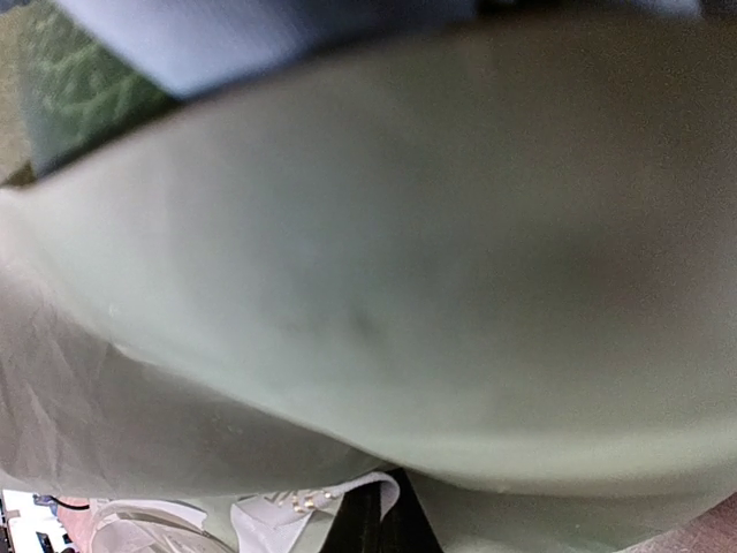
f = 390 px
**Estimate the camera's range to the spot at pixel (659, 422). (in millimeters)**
72 millimeters

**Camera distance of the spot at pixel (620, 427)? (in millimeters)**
75 millimeters

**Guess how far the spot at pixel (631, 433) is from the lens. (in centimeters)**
7.5 centimeters

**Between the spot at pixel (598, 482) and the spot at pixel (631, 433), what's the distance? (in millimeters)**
16 millimeters

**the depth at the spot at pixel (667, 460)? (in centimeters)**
7.2 centimeters

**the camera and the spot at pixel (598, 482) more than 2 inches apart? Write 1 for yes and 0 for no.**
1

